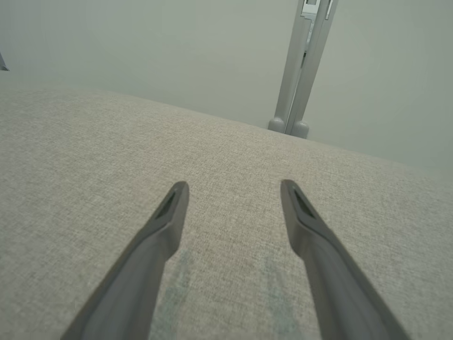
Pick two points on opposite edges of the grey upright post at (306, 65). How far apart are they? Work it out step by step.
Real size ≈ 7.0 cm
Opposite edges: (286, 60), (318, 68)
Apparent size = √((318 − 286)² + (68 − 60)²) = 33 px
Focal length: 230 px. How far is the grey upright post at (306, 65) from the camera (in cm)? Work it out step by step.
Depth = focal length × real size / apparent size = 230 × 7.0 / 33 = 48.8 cm
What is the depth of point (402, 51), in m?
0.42
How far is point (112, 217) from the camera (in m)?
0.14
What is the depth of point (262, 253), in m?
0.13
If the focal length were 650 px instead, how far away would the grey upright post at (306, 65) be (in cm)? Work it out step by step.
Depth = focal length × real size / apparent size = 650 × 7.0 / 33 = 137.9 cm
